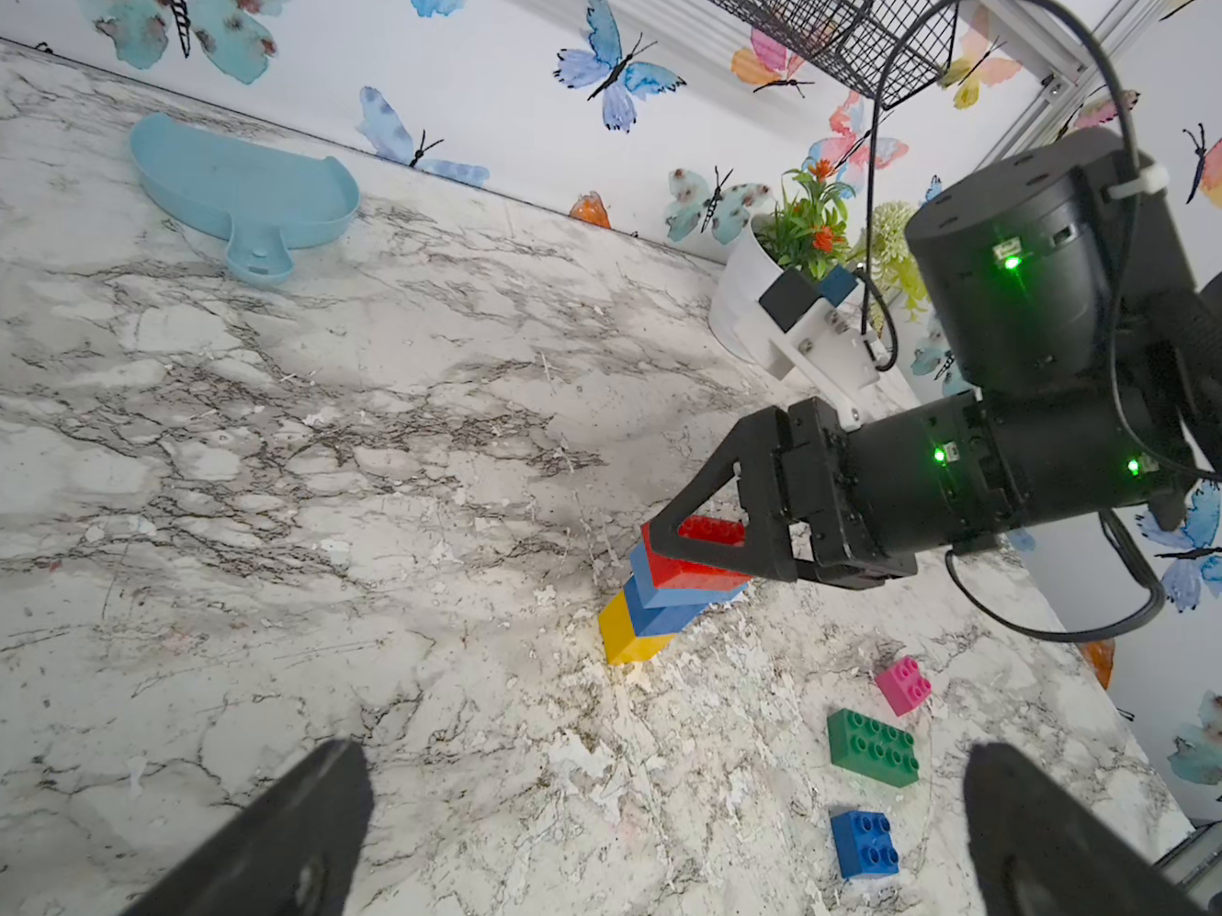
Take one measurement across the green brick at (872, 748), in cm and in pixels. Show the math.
True size: about 7.0 cm
Opposite edges: (829, 732), (919, 766)
Apparent size = sqrt((919 - 829)^2 + (766 - 732)^2) = 96 px
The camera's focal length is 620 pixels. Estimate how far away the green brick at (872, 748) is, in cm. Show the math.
Distance from the camera = focal length * true size / apparent size = 620 * 7.0 / 96 = 45.2 cm
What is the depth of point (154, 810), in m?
0.26
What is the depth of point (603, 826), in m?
0.34
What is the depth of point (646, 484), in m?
0.51
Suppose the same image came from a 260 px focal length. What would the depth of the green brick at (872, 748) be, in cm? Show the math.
Distance from the camera = focal length * true size / apparent size = 260 * 7.0 / 96 = 19.0 cm
